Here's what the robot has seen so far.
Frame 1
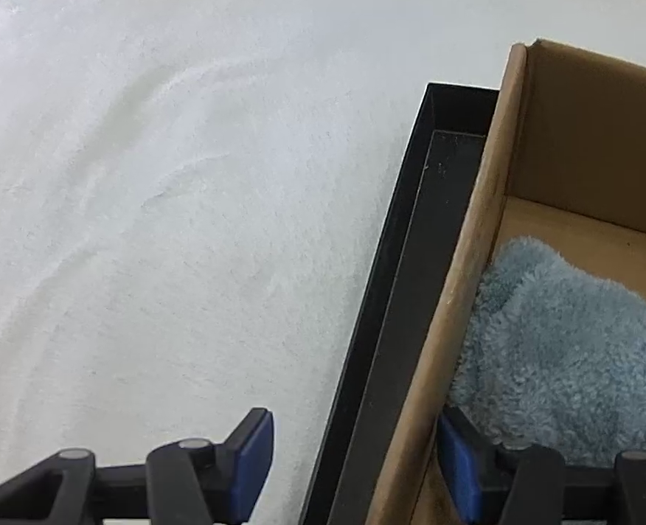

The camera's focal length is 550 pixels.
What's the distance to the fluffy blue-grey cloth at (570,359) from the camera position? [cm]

16.2 centimeters.

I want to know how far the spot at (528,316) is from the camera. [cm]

18.5 centimeters.

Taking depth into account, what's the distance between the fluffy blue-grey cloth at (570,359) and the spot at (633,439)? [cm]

3.5 centimeters.

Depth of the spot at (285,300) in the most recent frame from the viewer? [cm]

28.3 centimeters.

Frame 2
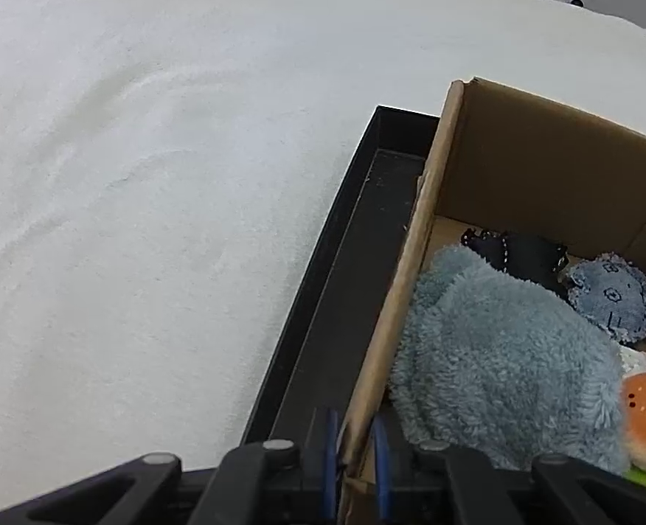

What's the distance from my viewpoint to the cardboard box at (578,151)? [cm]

26.0 centimeters.

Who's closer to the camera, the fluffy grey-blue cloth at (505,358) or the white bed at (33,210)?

The fluffy grey-blue cloth.

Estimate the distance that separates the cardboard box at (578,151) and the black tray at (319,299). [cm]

16.0 centimeters.

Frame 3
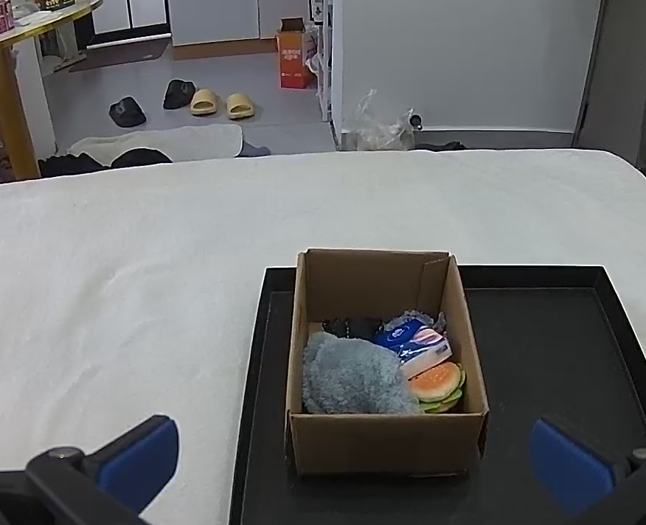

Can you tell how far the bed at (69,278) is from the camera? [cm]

70.8 centimeters.

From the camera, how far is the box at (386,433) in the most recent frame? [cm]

40.3 centimeters.

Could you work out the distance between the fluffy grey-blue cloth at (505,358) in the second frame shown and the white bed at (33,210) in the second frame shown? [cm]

32.3 centimeters.

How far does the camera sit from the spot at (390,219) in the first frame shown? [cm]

26.6 centimeters.

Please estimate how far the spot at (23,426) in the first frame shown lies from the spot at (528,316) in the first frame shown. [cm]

26.1 centimeters.

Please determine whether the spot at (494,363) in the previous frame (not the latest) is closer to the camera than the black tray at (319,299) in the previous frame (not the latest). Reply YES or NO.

YES.

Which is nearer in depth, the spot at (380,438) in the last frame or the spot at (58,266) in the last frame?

The spot at (380,438) in the last frame.

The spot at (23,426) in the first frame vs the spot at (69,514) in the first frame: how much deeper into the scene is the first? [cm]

18.8 centimeters.

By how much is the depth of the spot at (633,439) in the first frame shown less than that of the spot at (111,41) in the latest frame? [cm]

306.8 centimeters.

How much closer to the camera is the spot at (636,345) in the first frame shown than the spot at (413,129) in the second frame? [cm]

20.5 centimeters.

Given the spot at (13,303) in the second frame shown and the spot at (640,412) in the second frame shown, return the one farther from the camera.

The spot at (13,303) in the second frame shown.

